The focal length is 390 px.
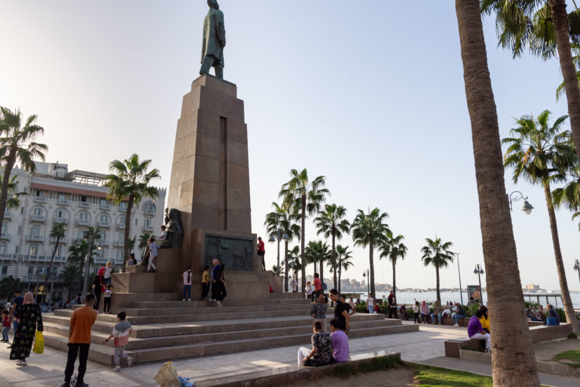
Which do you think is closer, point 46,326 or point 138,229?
point 46,326

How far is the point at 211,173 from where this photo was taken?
53.5ft

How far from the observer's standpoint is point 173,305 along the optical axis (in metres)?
12.7

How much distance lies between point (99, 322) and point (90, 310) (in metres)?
5.47

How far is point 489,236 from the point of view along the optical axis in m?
4.84

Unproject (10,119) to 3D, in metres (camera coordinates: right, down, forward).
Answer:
(-18.01, -4.80, 25.23)

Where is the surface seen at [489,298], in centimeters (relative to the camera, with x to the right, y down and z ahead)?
(233, 123, 463)

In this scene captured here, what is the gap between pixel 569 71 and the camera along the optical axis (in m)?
11.9

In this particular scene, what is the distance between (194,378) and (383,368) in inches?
154

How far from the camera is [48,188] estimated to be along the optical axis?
59.5 metres

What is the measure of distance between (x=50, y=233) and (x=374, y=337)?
57.6 metres

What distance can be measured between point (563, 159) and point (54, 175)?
68913 millimetres

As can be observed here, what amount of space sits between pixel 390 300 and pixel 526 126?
430 inches

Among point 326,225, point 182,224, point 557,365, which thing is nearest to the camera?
point 557,365

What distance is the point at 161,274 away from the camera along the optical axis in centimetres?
1440

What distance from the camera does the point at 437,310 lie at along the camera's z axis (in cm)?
2192

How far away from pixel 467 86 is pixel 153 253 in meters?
12.0

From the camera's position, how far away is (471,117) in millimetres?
5414

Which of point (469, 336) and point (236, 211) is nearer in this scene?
point (469, 336)

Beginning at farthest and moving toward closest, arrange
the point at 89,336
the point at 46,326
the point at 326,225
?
the point at 326,225, the point at 46,326, the point at 89,336

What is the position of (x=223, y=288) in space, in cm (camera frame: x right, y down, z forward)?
(-229, 326, 1354)

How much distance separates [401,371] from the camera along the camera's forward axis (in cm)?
829

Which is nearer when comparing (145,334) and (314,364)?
(314,364)
